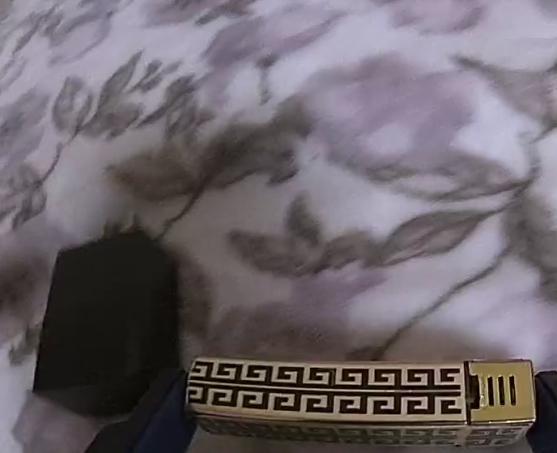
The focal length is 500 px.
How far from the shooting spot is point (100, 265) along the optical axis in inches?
5.66

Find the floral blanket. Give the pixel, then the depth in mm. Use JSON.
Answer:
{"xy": [427, 170], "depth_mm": 156}

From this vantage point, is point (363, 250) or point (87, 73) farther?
point (87, 73)

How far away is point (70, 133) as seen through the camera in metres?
0.23

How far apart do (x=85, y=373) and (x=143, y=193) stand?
2.96 inches

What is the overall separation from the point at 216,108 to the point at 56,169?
3.23 inches

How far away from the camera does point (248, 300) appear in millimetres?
152

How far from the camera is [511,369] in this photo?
9.3 centimetres

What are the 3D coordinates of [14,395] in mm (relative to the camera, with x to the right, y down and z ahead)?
(-101, 61, 160)

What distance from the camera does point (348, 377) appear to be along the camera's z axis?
0.10 metres

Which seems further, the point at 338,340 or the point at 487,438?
the point at 338,340

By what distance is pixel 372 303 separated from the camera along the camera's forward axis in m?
0.14

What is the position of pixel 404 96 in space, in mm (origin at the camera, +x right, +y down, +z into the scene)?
(43, -46, 166)

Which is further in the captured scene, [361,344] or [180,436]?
[361,344]

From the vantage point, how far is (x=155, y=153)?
0.592ft

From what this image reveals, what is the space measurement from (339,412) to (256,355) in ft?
0.16

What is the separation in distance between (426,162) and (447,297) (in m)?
0.05

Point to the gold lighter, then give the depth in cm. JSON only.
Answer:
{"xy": [360, 391], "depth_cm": 9.8}

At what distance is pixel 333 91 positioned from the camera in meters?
0.17
